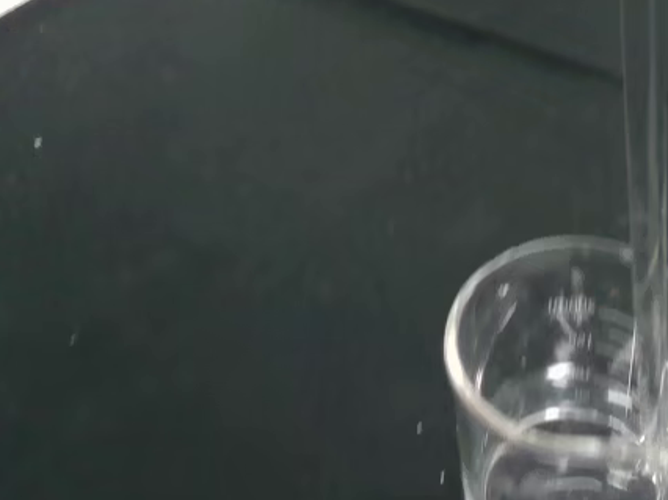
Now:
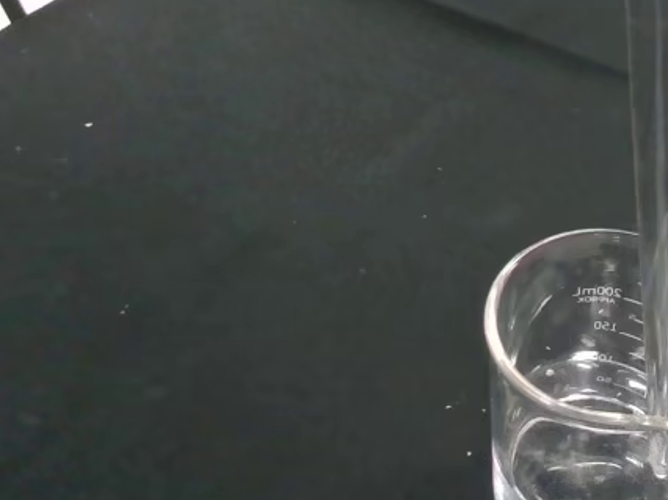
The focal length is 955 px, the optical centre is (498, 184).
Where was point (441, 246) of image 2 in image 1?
[410, 259]
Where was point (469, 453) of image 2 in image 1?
[441, 476]
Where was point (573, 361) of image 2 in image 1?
[545, 378]
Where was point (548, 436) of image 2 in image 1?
[520, 463]
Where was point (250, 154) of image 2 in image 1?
[207, 168]
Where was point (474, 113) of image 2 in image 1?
[443, 117]
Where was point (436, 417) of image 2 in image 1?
[406, 442]
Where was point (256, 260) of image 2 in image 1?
[213, 281]
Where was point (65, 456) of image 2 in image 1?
[8, 499]
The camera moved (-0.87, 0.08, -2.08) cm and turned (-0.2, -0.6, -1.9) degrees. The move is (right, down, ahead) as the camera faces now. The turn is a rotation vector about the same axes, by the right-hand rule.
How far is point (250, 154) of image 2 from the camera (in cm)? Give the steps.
Match in image 1: (207, 168)
Lens distortion: small
With the camera's turn undone = (207, 168) rotated by (0.2, 0.6, 1.9) degrees = (219, 155)
Parallax in x = 219 - 250 = -31 px
Pixels from centre = 219 - 498 = -279 px
Depth = (focal length * move right - pixels from centre * move ahead) / parallax = (955 * (-0.87) - (-279) * (-2.08)) / (-31) = (-830.85 - 580.32) / (-31) = -1411.17 / (-31) = 45.5 cm
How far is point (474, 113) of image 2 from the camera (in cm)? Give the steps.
Match in image 1: (443, 117)
Lens distortion: small
With the camera's turn undone = (443, 117) rotated by (0.2, 0.6, 1.9) degrees = (455, 112)
Parallax in x = 455 - 474 = -19 px
Pixels from centre = 455 - 498 = -43 px
Depth = (focal length * move right - pixels from centre * move ahead) / parallax = (955 * (-0.87) - (-43) * (-2.08)) / (-19) = (-830.85 - 89.44) / (-19) = -920.29 / (-19) = 48.4 cm
